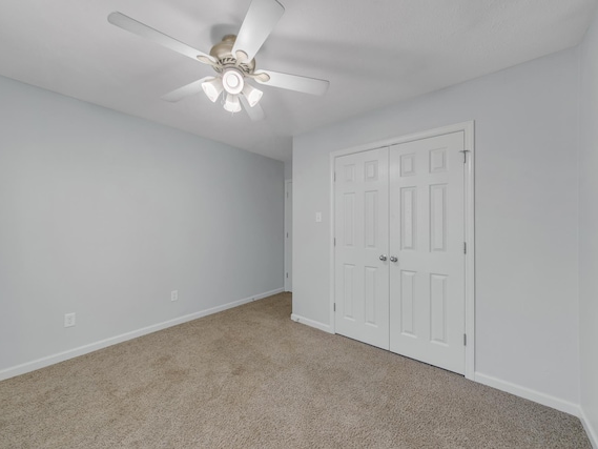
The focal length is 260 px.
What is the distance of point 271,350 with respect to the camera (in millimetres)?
2492

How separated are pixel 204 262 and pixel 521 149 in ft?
11.2

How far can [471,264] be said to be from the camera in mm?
2028

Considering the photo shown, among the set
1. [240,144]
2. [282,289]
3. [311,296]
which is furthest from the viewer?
[282,289]

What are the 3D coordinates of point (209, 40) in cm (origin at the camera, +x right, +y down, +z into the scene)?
(-55, -113, 160)

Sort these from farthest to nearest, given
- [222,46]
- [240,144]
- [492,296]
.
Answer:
[240,144] → [492,296] → [222,46]

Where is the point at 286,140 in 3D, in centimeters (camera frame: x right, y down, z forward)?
(-17, -113, 349)

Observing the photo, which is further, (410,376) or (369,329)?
(369,329)

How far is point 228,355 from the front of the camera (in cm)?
239

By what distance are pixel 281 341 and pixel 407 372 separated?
1208 millimetres

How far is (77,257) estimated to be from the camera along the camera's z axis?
2.39 m

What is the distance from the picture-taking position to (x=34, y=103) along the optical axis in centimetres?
216

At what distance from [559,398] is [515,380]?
0.73ft

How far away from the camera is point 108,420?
5.23 feet

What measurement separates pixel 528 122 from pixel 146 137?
3.46 m

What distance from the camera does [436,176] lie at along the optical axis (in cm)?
220

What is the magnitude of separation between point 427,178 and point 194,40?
2005 mm

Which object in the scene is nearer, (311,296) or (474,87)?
(474,87)

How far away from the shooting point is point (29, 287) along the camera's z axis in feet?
7.01

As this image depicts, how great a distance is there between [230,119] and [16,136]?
175 cm

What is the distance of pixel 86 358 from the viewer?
234 cm

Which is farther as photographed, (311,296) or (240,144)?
(240,144)

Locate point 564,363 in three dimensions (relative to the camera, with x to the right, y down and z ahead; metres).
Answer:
(1.72, 0.90, 1.69)
